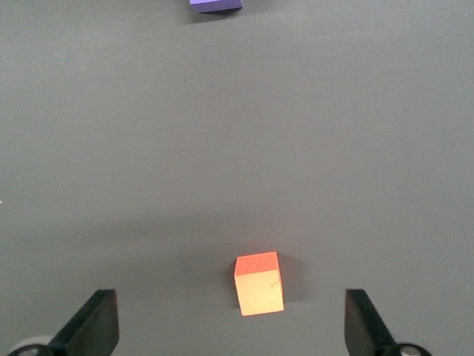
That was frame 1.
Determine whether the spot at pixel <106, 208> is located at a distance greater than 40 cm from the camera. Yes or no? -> Yes.
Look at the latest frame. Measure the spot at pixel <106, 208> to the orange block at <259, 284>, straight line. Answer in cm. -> Measured point to point, the spot at pixel <106, 208> and the orange block at <259, 284> are 25.5 cm apart.
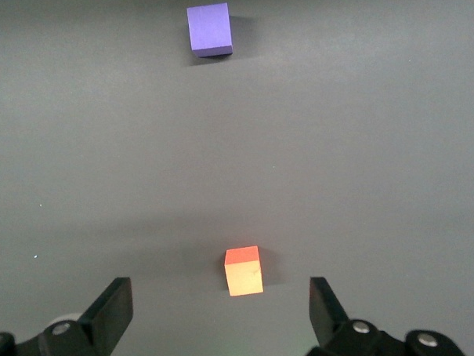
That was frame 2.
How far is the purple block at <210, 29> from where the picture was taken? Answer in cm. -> Along the camera's viewing axis, the purple block at <210, 29> is 45.9 cm out.
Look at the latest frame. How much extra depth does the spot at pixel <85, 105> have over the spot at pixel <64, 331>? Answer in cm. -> Seen from the camera, the spot at pixel <85, 105> lies further off than the spot at pixel <64, 331> by about 43.8 cm.
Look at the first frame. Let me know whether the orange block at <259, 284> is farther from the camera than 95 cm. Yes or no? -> No.
